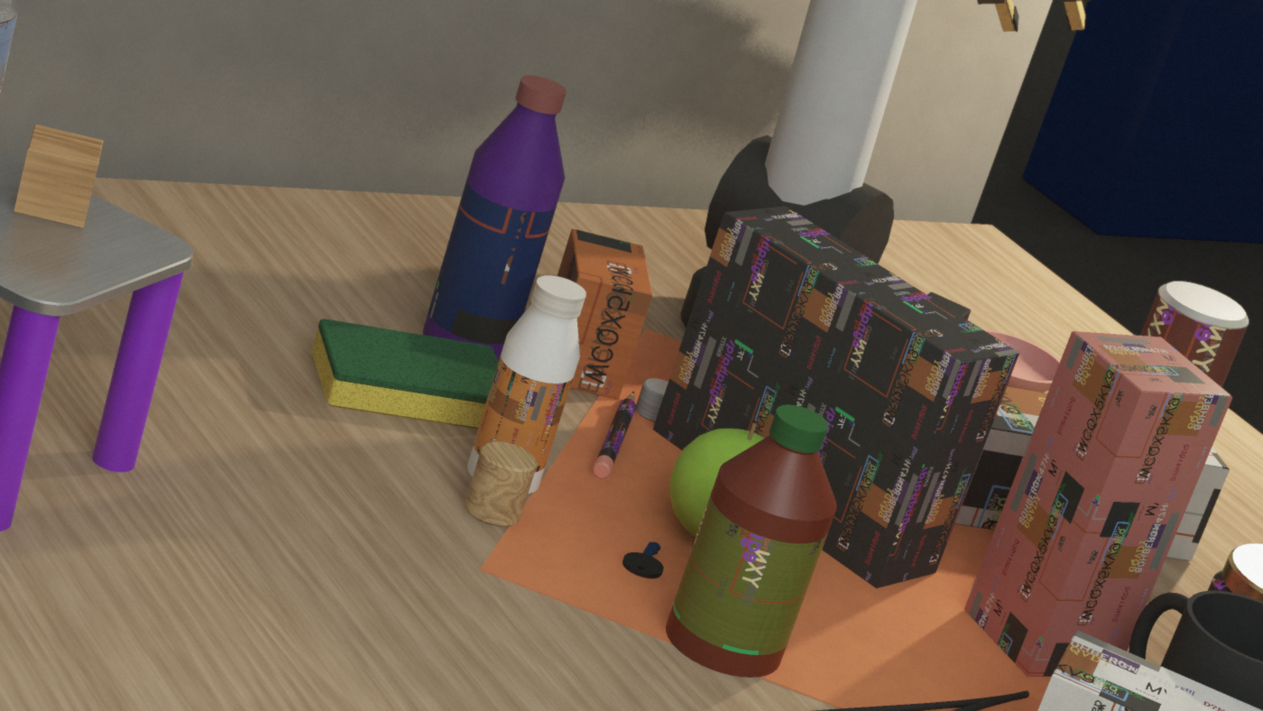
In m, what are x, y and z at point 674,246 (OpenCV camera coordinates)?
(0.032, -0.081, 2.205)

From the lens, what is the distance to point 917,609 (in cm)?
177.8

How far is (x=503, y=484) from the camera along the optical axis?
5.590 feet

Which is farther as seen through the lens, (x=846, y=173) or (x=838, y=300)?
(x=846, y=173)

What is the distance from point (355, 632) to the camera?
5.126 feet

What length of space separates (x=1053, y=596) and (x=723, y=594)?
0.221m

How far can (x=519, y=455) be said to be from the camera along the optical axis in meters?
1.718

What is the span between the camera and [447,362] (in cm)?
184.3

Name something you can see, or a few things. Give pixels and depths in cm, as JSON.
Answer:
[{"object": "mug", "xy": [1211, 641], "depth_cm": 162.6}, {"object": "marker", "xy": [614, 438], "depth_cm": 184.5}]

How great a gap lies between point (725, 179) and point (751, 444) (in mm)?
323

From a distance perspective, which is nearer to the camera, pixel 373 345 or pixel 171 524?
pixel 171 524

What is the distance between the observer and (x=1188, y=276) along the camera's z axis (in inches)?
188.54

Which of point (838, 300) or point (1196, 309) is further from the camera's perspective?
point (1196, 309)

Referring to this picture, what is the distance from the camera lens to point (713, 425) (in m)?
1.862

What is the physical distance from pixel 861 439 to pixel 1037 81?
12.706 ft

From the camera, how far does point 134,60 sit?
6.627 feet

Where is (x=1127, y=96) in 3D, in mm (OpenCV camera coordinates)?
(802, -420, 4787)

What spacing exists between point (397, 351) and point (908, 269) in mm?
598
